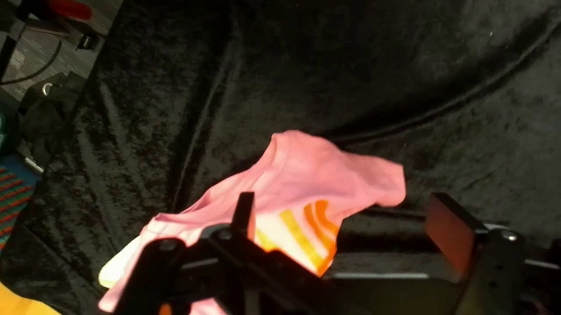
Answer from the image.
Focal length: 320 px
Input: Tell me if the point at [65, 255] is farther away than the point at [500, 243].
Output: Yes.
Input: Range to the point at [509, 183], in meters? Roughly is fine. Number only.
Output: 0.35
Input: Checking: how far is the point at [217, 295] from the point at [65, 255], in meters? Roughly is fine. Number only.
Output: 0.44
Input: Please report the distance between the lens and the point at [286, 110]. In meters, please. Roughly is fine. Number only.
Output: 0.36
